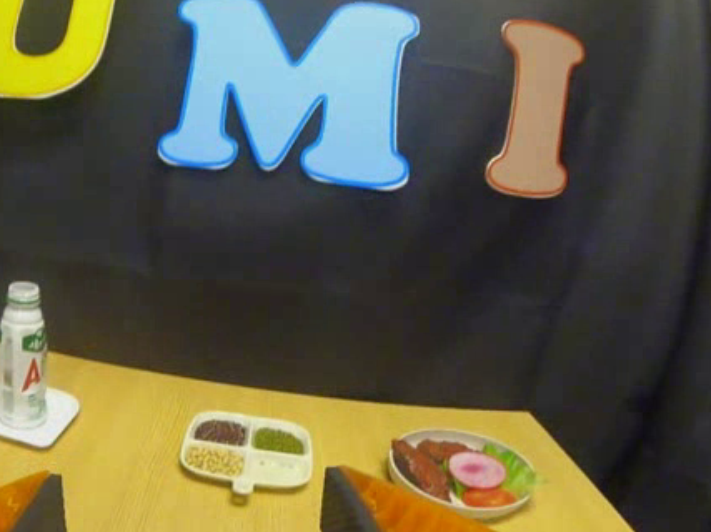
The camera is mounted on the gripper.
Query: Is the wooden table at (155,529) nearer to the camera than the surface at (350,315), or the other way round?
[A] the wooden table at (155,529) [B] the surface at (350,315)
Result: [A]
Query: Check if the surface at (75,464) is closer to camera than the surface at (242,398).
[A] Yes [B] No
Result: [A]
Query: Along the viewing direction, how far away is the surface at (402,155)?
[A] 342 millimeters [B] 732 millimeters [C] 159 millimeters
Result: [B]
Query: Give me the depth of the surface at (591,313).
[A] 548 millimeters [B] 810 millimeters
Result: [B]
